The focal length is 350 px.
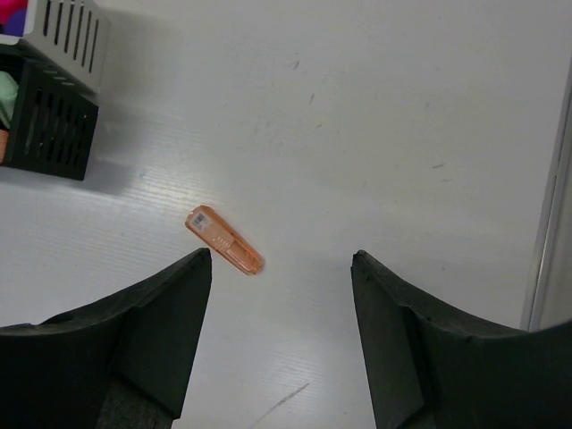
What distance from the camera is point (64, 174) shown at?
30.1 centimetres

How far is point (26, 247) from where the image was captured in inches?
13.04

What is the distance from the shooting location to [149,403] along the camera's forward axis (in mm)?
88

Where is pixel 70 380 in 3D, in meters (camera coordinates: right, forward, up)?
(-0.037, 0.058, -0.028)

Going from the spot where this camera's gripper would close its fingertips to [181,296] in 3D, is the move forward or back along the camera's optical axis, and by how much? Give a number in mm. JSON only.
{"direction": "back", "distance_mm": 38}

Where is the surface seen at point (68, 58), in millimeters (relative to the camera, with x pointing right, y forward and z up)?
(-183, 281, 125)

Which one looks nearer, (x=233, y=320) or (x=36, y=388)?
(x=36, y=388)

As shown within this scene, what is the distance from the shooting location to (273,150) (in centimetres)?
35.1

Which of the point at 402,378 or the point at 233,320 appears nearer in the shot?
the point at 402,378

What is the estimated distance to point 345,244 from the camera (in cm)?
35.6

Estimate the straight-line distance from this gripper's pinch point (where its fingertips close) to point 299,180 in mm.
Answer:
210

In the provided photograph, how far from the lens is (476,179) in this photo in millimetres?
369

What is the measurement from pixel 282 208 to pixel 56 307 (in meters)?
0.237

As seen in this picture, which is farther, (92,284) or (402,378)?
(92,284)

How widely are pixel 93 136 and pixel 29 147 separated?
0.093m

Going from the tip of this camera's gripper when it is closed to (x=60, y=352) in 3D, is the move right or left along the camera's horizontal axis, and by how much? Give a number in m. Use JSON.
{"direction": "left", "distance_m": 0.031}

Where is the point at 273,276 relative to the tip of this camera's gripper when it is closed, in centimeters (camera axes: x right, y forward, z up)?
(-1.4, 20.1, -4.5)

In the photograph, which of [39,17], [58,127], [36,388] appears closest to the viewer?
[36,388]

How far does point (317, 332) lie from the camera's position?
13.88 inches

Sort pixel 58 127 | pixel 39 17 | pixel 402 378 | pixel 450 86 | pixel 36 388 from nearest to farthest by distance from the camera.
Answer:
pixel 36 388
pixel 402 378
pixel 39 17
pixel 58 127
pixel 450 86

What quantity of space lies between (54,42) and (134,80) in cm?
8.3

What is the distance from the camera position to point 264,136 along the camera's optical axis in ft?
1.151

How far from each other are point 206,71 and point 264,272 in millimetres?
207

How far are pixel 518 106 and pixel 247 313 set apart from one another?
0.360 metres

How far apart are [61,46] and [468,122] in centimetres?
38.2

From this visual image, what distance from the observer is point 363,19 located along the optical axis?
1.184 feet

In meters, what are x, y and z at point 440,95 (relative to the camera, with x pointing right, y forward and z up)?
(0.154, 0.367, 0.123)
